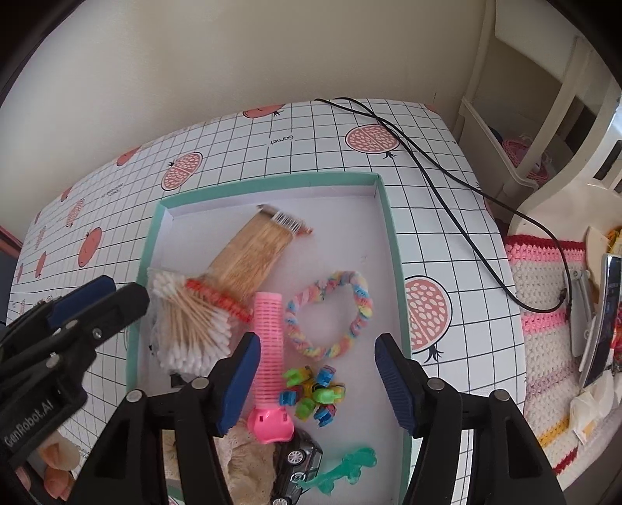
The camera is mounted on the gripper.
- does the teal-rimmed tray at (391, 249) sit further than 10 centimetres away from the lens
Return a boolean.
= True
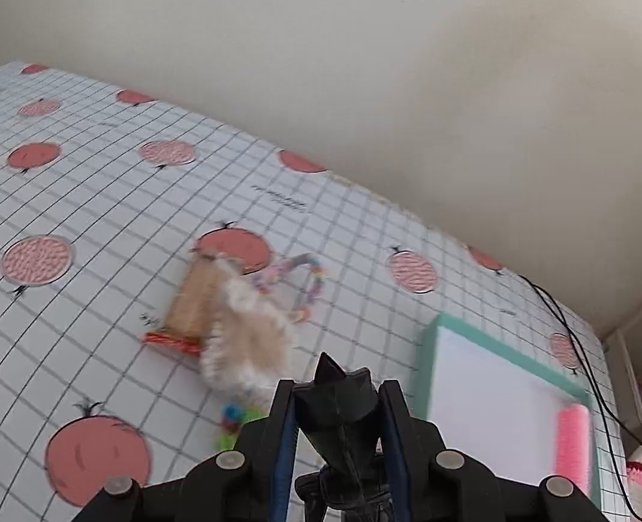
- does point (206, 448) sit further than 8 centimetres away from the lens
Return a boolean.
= True
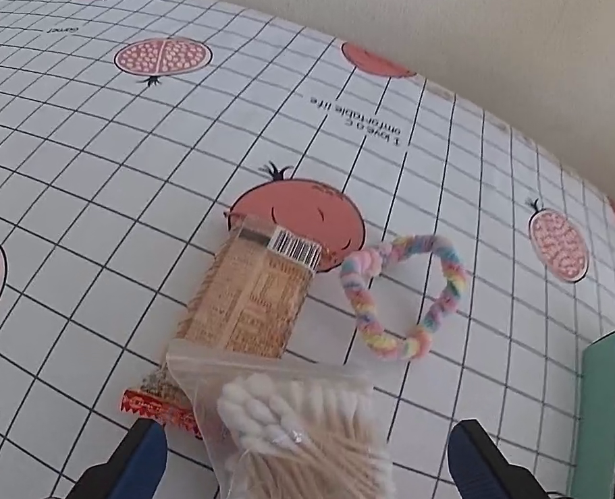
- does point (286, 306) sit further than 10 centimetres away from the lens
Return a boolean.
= True
